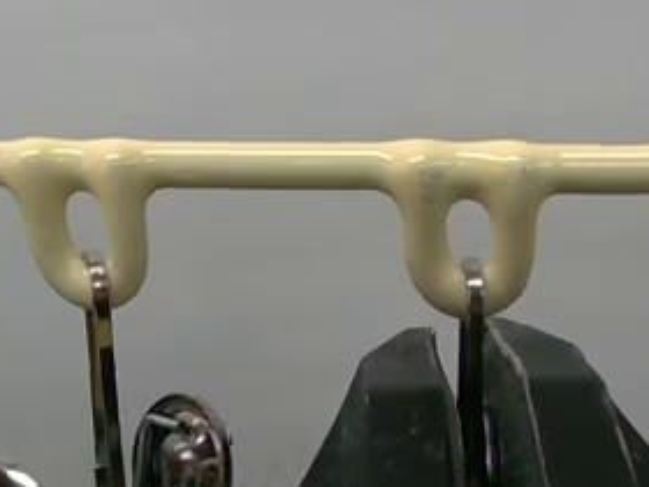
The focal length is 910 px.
**Is point [499, 284] in front of point [638, 476], as seen from the camera?**
no

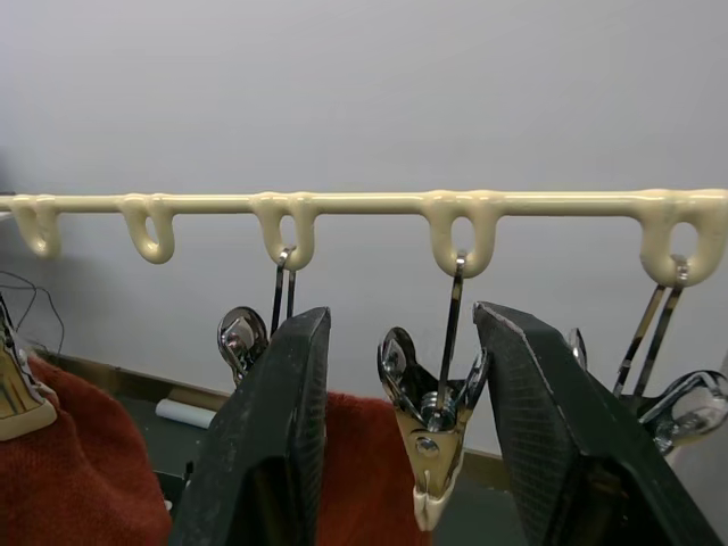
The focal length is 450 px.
**Is point [410, 211] in front of point [72, 90], as seen from the camera?**
yes

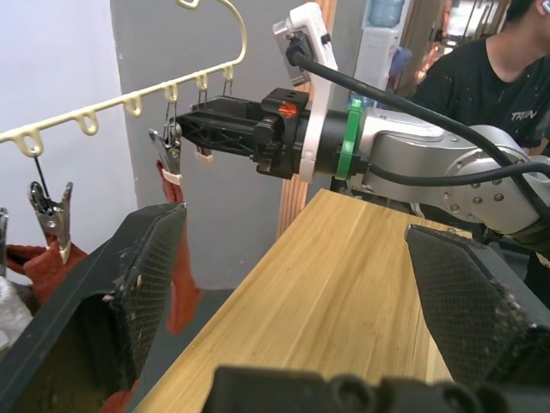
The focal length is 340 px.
**Is point [302, 254] in front of point [407, 303], as seen from the camera?**
no

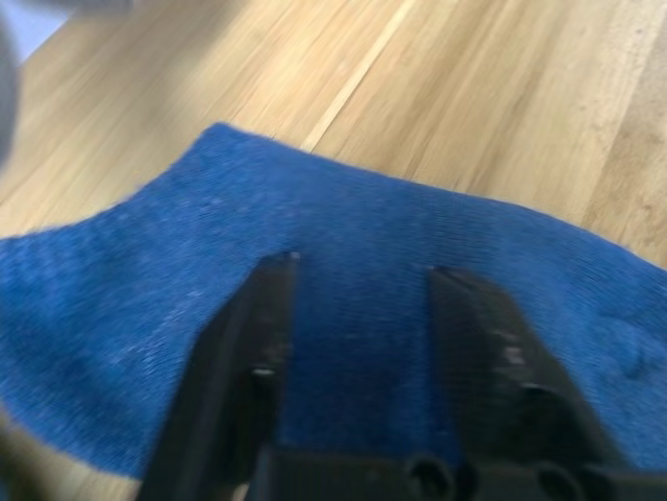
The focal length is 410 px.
**Is point [78, 276] in front of point [250, 79], as seen from the camera?**
yes

